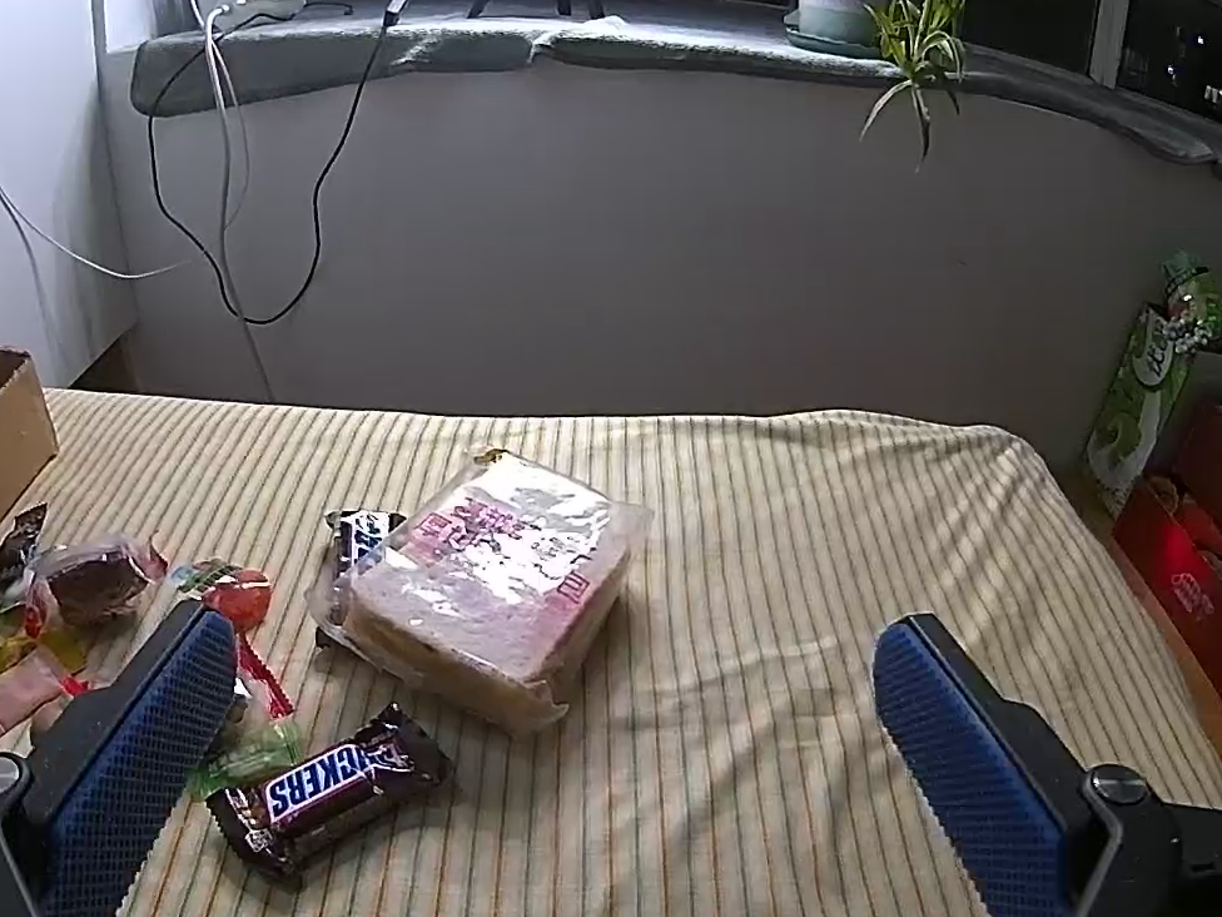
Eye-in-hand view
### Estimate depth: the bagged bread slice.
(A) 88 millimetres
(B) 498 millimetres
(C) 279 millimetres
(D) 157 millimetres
(C)

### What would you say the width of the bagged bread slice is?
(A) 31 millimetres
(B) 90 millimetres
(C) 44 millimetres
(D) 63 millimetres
(B)

